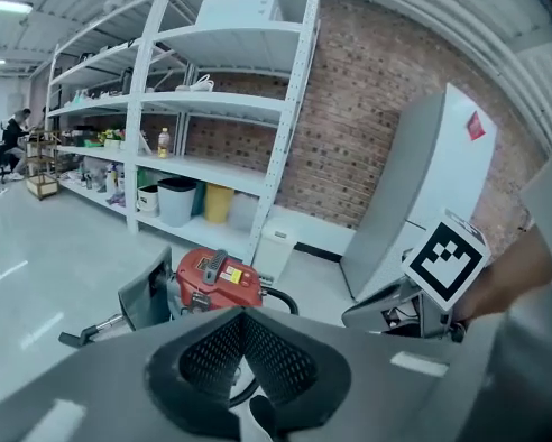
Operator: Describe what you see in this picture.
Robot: A wide-angle view from a gripper shows a workshop-like room with white metal shelves, a brick wall, a red machine on the floor, a tall white appliance and a person sitting far off on the left.
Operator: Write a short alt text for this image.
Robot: Gripper's view of a bright room with white shelving along a brick wall.
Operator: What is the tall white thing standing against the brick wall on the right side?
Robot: A refrigerator
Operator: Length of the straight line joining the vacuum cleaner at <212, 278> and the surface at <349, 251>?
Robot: roughly 1355 mm
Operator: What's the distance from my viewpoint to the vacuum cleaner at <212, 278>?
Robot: Somewhere near 404 mm.
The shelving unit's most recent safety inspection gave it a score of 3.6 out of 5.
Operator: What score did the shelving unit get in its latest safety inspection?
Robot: The shelving unit scored 3.6 out of 5.
